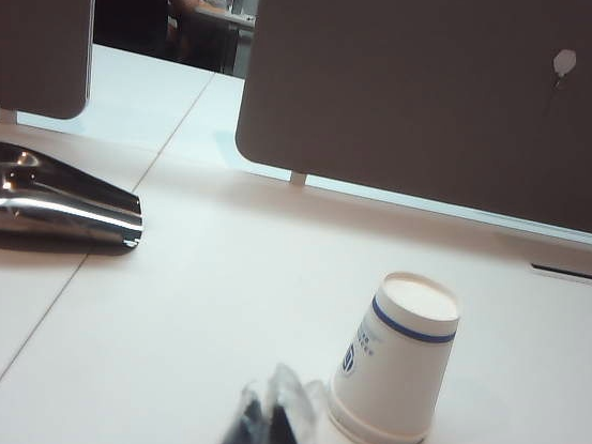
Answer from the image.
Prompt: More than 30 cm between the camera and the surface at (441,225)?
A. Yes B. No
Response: A

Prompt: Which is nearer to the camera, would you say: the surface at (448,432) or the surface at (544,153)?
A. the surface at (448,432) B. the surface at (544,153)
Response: A

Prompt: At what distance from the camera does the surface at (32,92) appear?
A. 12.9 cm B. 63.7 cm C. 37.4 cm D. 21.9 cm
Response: B

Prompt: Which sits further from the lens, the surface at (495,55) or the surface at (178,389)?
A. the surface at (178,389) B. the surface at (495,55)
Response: B

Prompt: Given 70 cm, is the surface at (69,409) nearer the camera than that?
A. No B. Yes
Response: B

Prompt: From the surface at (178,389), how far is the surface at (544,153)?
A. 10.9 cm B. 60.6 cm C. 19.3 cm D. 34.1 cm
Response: B

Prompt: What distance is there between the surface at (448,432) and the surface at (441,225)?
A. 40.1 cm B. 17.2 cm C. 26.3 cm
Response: A

